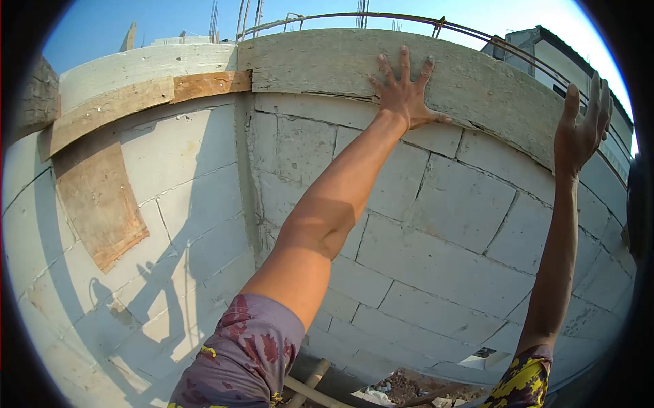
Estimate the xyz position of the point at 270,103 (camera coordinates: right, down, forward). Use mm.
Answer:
(-163, -311, 563)

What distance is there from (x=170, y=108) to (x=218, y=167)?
0.854 ft

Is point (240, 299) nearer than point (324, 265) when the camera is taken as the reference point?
Yes

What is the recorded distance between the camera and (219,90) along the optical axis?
0.441 m

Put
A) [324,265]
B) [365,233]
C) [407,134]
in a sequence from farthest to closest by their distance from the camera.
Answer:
[365,233]
[407,134]
[324,265]

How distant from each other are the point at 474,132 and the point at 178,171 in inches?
29.46

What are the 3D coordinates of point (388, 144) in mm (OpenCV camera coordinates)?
(91, -88, 281)

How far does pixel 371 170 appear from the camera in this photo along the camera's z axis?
268 mm

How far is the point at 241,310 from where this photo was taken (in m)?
0.158

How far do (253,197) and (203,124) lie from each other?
13.77 inches

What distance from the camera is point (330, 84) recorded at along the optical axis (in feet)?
1.365

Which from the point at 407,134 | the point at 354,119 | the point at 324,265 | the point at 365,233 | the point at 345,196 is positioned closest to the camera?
the point at 324,265

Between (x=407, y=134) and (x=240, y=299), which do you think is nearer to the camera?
(x=240, y=299)

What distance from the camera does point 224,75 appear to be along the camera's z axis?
433 millimetres

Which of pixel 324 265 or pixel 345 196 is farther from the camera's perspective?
pixel 345 196

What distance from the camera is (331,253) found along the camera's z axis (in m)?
0.239

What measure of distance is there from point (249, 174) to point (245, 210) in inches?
5.99

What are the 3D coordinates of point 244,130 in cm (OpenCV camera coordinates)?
(-27.2, -25.7, 64.5)

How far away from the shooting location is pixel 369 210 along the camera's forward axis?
0.568m

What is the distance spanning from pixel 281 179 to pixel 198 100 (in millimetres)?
371

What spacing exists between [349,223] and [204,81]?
48.7 centimetres

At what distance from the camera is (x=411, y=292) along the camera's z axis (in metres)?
0.606

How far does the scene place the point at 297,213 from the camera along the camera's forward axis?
0.745 feet
